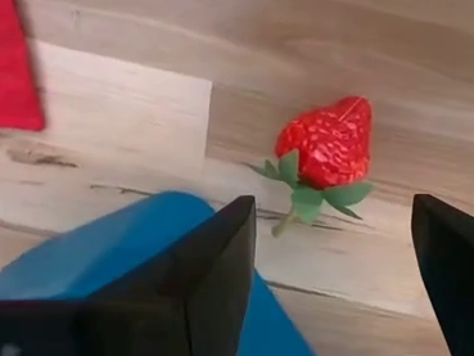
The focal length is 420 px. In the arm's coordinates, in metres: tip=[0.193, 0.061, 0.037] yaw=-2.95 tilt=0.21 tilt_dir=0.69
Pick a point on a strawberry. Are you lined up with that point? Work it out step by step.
Strawberry: at (321, 148)
Going straight down, the gripper lands at: (347, 167)
Error right in the image ≈ -0.009 m
Error up in the image ≈ 0.006 m
Image right, in the arm's axes = (cos(yaw), sin(yaw)) = (cos(-2.95), sin(-2.95)) = (-0.982, -0.190)
Image up, in the arm's axes = (-sin(yaw), cos(yaw)) = (0.190, -0.982)
Move = error right × image right + error up × image up = -0.009 × (-0.982, -0.190) + 0.006 × (0.190, -0.982) = (0.010, -0.004) m
Target = tip + move = (0.193, 0.061) + (0.010, -0.004) = (0.203, 0.057) m
Distance to move = √(0.010² + (-0.004)²) = 0.011 m
Lined up (within 0.02 m)? 0.011 < 0.02, so yes
